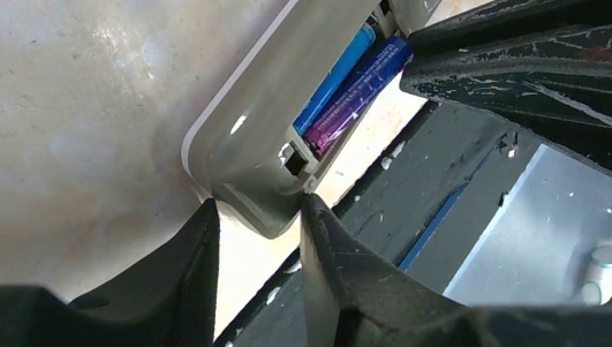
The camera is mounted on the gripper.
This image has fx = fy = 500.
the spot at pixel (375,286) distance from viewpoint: 3 in
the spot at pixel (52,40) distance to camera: 4 in
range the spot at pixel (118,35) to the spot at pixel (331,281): 3 in
